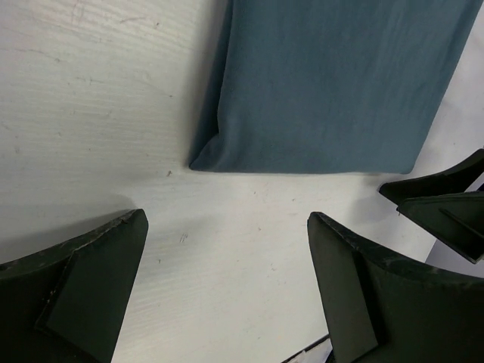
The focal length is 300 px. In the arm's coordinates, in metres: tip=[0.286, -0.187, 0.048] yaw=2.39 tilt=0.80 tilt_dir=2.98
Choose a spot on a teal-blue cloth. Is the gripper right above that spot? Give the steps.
Teal-blue cloth: at (335, 85)
Where the gripper would land: (191, 194)
Offset right in the image ~ 0.108 m
Offset up in the image ~ 0.052 m
Image right, in the arm's axes = (cos(yaw), sin(yaw)) = (cos(2.39), sin(2.39)) = (-0.731, 0.683)
Image up, in the arm's axes = (-sin(yaw), cos(yaw)) = (-0.683, -0.731)
Move = offset right * image right + offset up * image up = 0.108 * (-0.731, 0.683) + 0.052 * (-0.683, -0.731) = (-0.114, 0.036) m
New position = tip + move = (0.286, -0.187) + (-0.114, 0.036) = (0.172, -0.151) m
Length of the move = sqrt((-0.114)**2 + 0.036**2) = 0.120 m
Lined up (within 0.02 m)? 0.120 >= 0.02, so no
